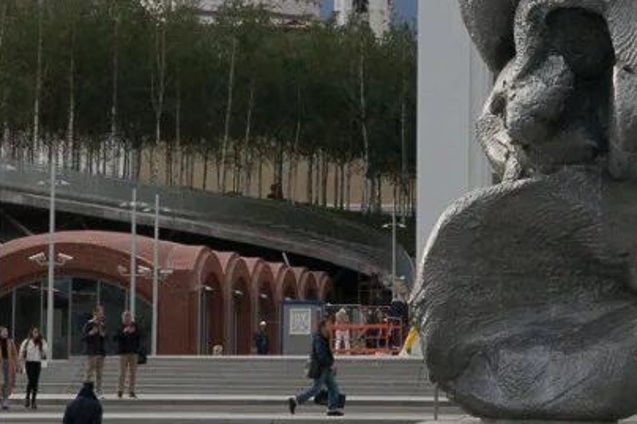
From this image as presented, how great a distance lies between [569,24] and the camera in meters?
27.4

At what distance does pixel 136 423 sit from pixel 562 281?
5.80 m

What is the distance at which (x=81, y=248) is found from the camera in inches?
2557

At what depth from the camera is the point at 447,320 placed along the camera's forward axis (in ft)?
92.1

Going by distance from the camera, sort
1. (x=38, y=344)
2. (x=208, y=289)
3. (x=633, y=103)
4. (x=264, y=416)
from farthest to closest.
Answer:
(x=208, y=289)
(x=38, y=344)
(x=264, y=416)
(x=633, y=103)

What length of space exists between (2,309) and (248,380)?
26.4 m

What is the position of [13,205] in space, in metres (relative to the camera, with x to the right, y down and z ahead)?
(-9.16, -0.20, 78.17)

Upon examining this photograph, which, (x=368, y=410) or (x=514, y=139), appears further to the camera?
(x=368, y=410)

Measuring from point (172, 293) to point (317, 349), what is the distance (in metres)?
31.6

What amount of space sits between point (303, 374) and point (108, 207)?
36.6m

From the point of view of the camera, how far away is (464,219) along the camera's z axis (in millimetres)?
27833

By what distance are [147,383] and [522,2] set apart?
15.7 m

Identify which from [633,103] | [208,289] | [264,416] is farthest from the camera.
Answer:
[208,289]

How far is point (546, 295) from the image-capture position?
28.0 meters

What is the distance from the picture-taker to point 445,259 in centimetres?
2804

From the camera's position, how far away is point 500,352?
91.6 feet

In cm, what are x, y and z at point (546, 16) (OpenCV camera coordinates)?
(240, -206, 2728)

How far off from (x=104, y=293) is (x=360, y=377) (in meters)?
27.0

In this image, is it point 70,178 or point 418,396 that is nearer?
point 418,396

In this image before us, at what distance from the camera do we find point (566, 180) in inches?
1084

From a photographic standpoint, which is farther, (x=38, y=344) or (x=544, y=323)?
(x=38, y=344)

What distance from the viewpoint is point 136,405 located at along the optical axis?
36039 millimetres

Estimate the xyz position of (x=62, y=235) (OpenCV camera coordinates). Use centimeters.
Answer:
(-649, 59, 6595)
